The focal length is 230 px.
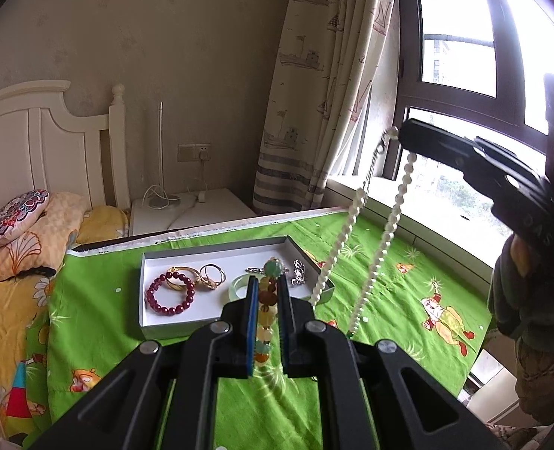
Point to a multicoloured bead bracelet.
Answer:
[265,317]

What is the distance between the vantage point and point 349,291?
381mm

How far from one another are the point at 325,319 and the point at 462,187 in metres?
0.901

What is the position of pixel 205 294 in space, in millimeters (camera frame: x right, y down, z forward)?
(-111, 108, 335)

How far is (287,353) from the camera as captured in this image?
70 mm

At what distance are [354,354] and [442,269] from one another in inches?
22.26

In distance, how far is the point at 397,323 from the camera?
0.318m

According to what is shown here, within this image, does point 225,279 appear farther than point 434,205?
No

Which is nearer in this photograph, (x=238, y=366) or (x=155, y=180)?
(x=238, y=366)

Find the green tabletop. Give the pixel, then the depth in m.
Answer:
(381, 298), 0.371 m

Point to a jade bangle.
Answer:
(239,287)

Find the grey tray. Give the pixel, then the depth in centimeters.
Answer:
(149, 257), 36.4 centimeters

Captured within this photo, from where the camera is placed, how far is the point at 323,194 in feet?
2.714

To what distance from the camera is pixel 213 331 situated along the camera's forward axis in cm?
7.3

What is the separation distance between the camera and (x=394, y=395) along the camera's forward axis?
1.72 inches

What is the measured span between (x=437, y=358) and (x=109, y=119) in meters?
1.254

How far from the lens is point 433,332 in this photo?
0.295 meters

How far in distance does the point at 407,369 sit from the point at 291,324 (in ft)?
0.151

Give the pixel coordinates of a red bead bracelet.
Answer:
(170, 293)

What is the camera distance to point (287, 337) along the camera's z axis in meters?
0.076

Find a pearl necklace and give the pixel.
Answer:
[386, 238]

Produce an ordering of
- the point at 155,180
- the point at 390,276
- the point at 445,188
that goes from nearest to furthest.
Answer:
the point at 390,276 < the point at 445,188 < the point at 155,180

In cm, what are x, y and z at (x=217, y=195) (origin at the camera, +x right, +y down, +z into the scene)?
(-29.2, -14.4, 110.6)
